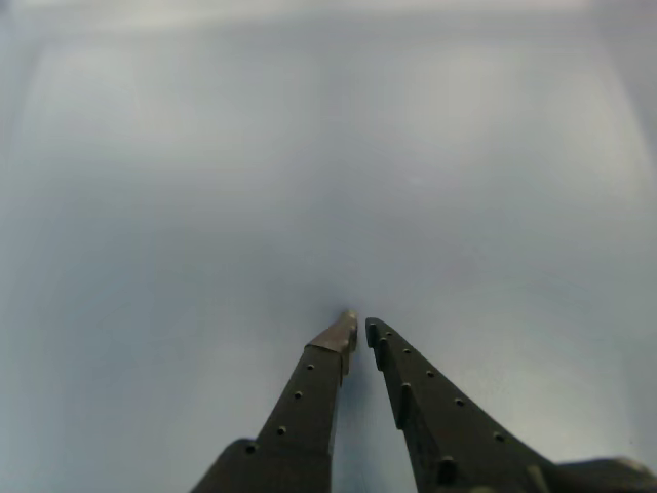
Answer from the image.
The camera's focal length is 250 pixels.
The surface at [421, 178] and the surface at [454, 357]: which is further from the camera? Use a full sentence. Comparing the surface at [454, 357] and the surface at [421, 178], the more distant object is the surface at [421, 178].
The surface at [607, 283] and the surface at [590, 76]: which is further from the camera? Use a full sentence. Comparing the surface at [590, 76] and the surface at [607, 283], the more distant object is the surface at [590, 76].
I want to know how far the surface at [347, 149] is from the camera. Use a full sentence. Measured from the camera, the surface at [347, 149] is 6.2in away.
